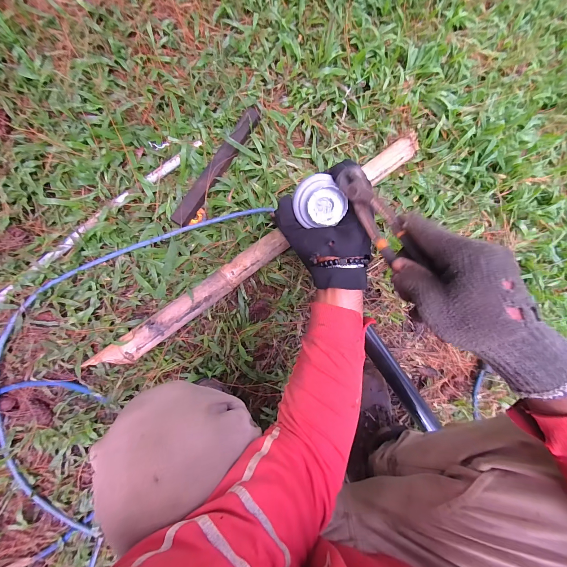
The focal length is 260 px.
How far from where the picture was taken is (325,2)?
2.233 ft

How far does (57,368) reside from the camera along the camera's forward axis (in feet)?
1.79

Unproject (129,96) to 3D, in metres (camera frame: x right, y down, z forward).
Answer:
(-0.356, -0.431, 0.601)

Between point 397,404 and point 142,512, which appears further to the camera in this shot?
point 397,404

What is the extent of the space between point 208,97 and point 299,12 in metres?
0.33

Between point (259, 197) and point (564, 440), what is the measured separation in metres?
0.60

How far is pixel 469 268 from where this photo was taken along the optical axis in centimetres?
21.4

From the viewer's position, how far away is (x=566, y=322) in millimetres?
712

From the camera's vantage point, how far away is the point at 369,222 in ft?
1.02

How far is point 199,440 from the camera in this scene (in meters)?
0.22

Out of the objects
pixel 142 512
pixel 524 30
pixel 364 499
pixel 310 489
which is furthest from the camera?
pixel 524 30

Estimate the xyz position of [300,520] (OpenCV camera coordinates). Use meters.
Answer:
(0.015, 0.204, 0.224)

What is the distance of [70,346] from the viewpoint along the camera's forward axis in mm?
556

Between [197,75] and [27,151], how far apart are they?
403 millimetres

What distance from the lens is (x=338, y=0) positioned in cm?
69.3

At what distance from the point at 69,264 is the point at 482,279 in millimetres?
706

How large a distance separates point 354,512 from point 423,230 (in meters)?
0.40

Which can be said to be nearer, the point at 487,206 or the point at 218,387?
the point at 218,387

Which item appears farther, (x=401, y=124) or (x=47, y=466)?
(x=401, y=124)

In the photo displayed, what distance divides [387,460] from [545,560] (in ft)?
0.78

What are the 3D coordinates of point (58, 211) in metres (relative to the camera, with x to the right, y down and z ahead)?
(-0.487, -0.156, 0.563)

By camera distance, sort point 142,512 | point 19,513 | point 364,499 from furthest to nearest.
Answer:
point 19,513
point 364,499
point 142,512

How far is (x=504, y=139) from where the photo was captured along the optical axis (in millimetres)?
722
